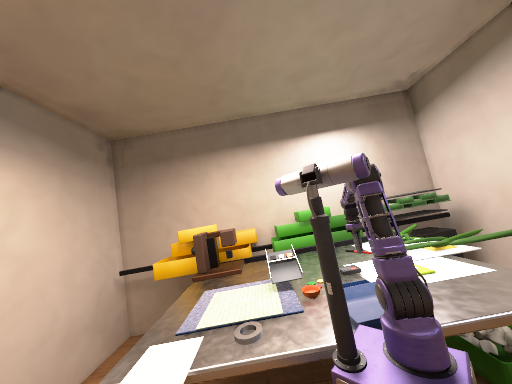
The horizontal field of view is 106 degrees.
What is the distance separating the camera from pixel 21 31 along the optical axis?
1297 millimetres

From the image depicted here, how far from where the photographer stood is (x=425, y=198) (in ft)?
7.631

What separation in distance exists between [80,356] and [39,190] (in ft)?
5.566

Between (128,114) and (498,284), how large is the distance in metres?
3.386

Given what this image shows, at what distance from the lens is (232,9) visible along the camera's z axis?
1394mm

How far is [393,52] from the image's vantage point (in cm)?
212.3

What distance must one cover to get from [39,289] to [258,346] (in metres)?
2.131

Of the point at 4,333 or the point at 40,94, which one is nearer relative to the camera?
the point at 4,333

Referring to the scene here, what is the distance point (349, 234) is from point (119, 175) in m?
3.254

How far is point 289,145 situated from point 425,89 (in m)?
2.001

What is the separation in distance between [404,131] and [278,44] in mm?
2373

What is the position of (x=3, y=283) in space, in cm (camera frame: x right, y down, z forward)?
(-192.8, 69.9, 147.9)

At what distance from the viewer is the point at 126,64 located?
1.685m

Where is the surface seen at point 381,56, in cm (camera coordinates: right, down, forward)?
(139.5, -150.6, 215.3)

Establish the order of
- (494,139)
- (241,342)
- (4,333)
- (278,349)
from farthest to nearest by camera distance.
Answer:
(494,139), (4,333), (241,342), (278,349)

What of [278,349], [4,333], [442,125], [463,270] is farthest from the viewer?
[442,125]

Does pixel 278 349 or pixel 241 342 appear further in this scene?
pixel 241 342

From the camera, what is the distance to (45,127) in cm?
200.1

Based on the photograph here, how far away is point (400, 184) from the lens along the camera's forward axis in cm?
282.3

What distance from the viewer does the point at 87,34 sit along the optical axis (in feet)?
4.554

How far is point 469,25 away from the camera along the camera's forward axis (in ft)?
6.344

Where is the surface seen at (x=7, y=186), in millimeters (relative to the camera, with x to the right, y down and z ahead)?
(-2061, -46, 1606)

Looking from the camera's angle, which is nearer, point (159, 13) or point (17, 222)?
point (159, 13)
